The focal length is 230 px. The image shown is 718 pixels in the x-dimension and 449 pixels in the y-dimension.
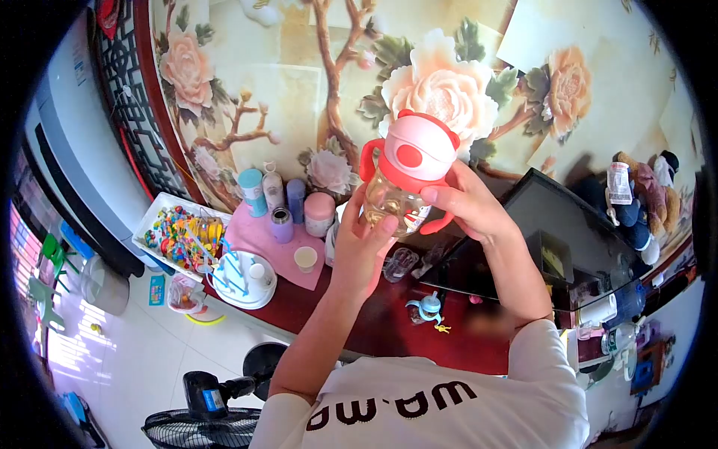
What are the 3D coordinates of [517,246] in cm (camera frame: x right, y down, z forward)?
(18.4, 2.7, 22.7)

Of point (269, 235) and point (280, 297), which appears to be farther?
point (269, 235)

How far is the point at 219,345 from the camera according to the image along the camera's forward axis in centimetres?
100.1

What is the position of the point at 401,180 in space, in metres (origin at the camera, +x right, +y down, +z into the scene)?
(0.035, -0.040, 0.204)

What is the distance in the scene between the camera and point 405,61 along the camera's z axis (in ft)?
1.262

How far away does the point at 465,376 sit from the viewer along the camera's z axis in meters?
0.219

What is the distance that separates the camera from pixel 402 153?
183 millimetres

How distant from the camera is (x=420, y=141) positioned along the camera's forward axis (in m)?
0.172

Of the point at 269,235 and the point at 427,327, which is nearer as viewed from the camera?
the point at 427,327

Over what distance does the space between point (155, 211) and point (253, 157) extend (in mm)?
935

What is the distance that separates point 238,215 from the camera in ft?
2.602

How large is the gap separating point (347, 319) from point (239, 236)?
2.163 ft

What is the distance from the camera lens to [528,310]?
24.2cm

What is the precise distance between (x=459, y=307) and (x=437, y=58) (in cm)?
80.8

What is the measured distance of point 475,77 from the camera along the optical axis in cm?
36.6

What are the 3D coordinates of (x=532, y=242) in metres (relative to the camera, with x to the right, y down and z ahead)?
(0.820, 0.090, 0.883)

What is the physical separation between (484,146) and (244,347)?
141.8 cm

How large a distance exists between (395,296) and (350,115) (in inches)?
23.85

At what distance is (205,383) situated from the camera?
1.187ft

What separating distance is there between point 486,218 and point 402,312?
624mm
